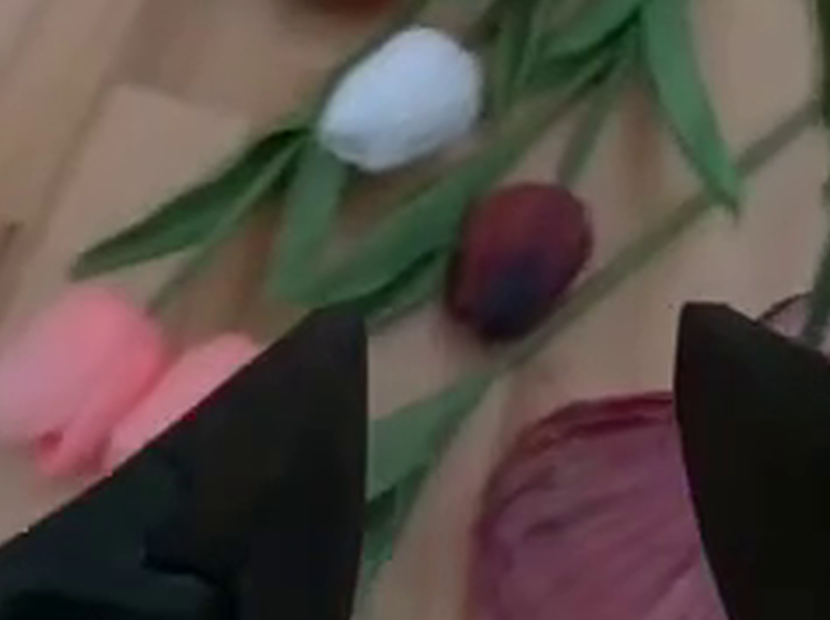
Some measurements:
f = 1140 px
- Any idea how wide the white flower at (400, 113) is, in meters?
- 0.032 meters
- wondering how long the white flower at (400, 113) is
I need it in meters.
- 0.048 meters
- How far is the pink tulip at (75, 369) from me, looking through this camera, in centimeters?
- 28.1 centimeters
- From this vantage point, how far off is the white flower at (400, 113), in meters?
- 0.313 meters
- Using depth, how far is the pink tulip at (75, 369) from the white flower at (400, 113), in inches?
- 4.2 inches
